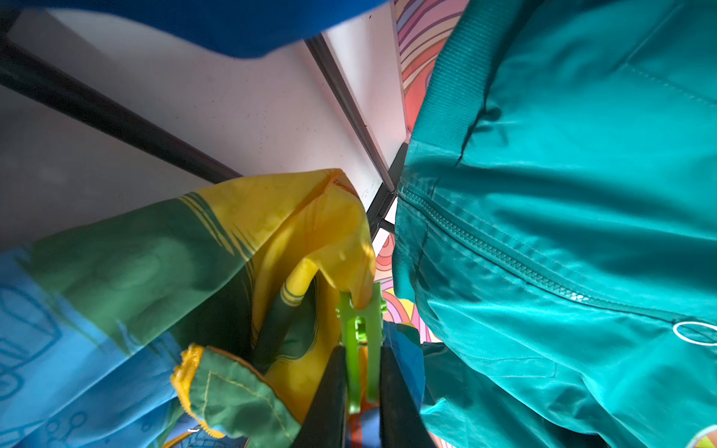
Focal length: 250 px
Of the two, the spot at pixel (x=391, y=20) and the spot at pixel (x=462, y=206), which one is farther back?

spot at pixel (x=391, y=20)

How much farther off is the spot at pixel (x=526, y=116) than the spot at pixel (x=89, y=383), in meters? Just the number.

0.034

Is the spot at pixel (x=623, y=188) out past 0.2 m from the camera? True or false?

false

